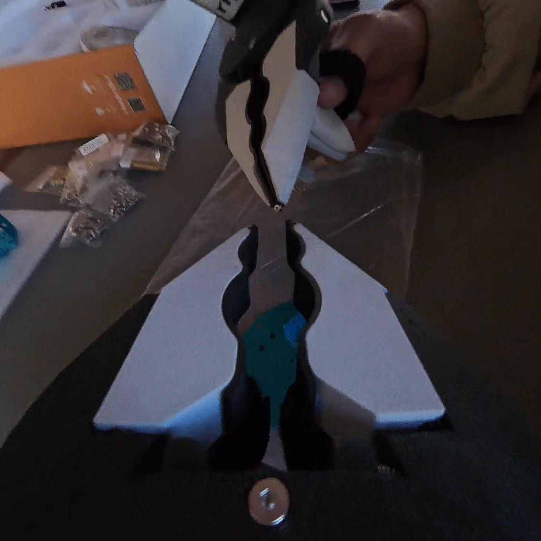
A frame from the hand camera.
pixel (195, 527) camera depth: 0.048 m
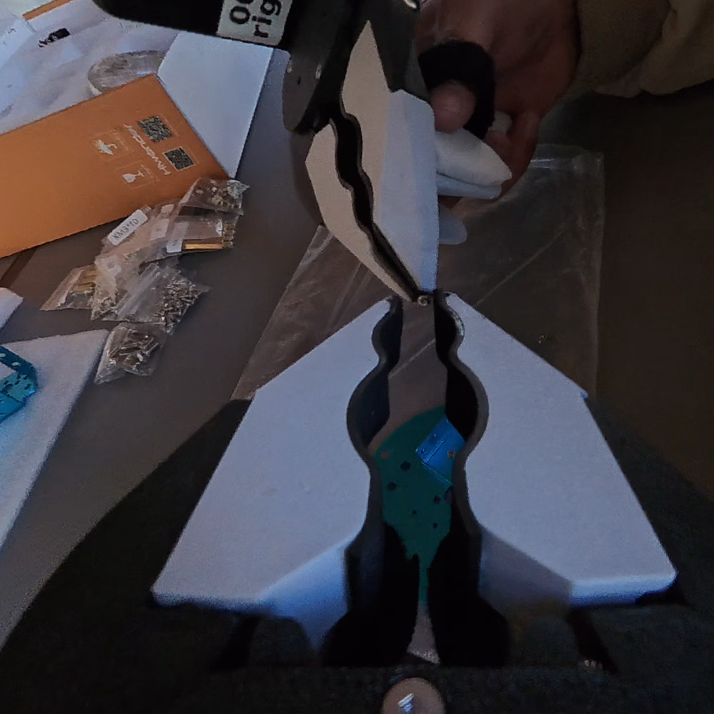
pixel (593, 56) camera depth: 0.253 m
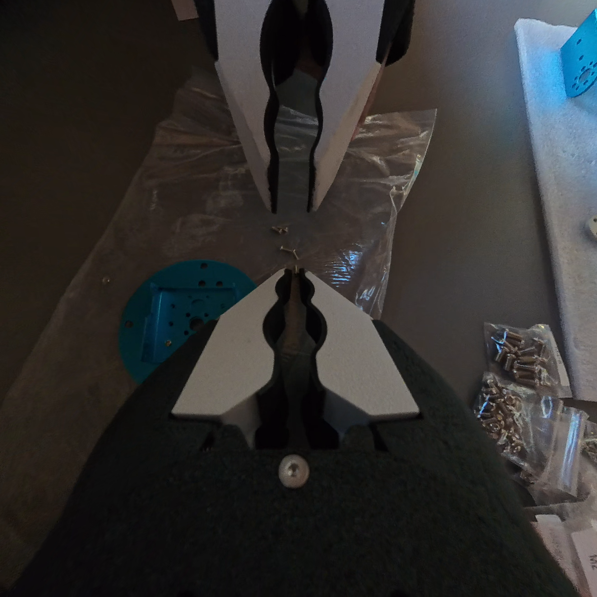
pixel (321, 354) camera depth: 0.081 m
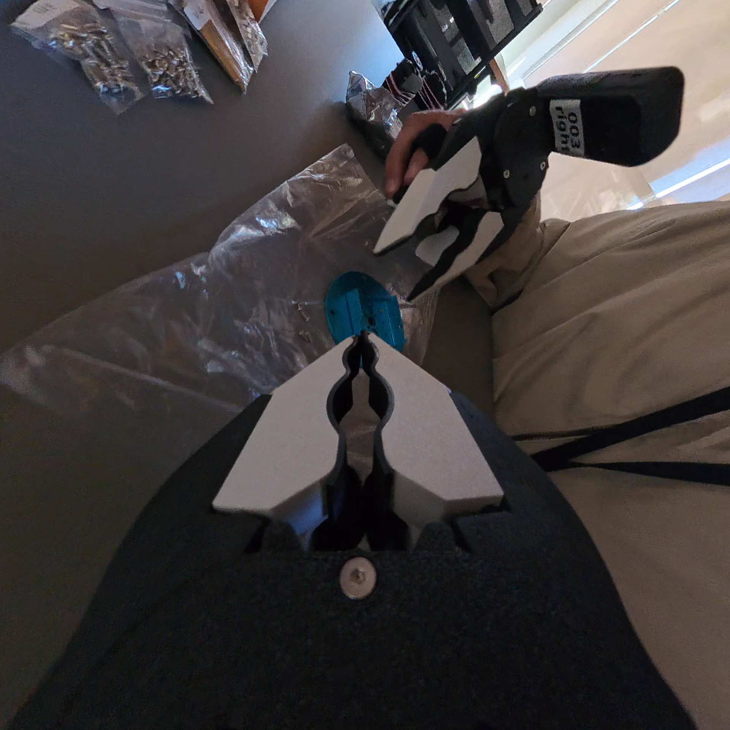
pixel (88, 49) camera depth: 0.140 m
